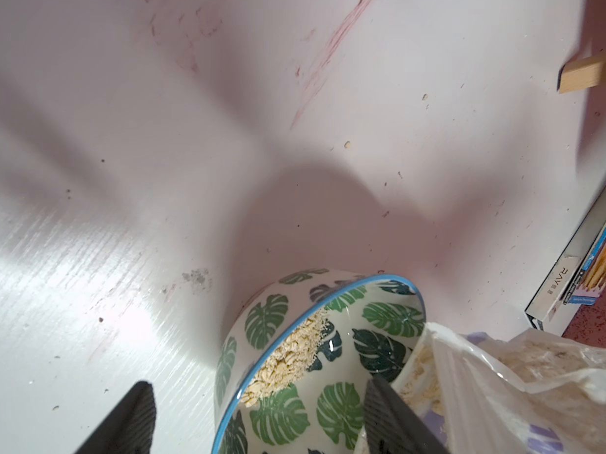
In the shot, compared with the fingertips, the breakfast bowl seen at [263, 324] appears higher.
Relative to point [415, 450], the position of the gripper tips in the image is higher.
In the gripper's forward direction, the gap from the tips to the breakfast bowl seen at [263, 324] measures 4 cm.
